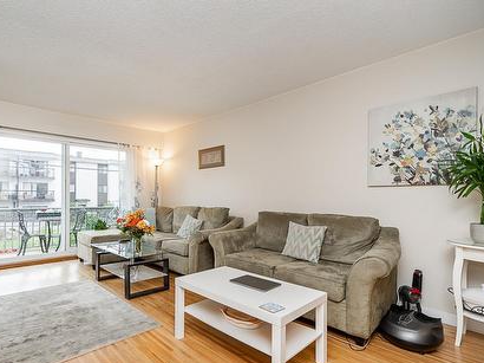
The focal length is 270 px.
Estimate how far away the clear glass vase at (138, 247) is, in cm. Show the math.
Edge pixels: (137, 237), (138, 255)
Real size ≈ 21.6 cm
Apparent size = √((138 − 137)² + (255 − 237)²) = 18 px
Distance from the camera = focal length × real size ÷ apparent size = 270 × 21.6 ÷ 18 = 324.0 cm
